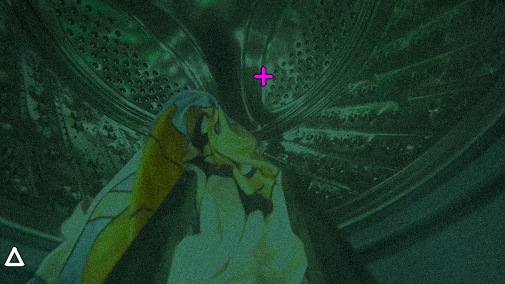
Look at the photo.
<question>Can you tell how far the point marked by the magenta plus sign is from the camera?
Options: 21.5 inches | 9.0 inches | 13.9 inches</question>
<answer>13.9 inches</answer>
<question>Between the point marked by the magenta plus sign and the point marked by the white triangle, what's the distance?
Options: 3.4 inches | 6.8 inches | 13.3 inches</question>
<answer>13.3 inches</answer>
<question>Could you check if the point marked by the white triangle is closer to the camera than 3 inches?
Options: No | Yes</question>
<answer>No</answer>
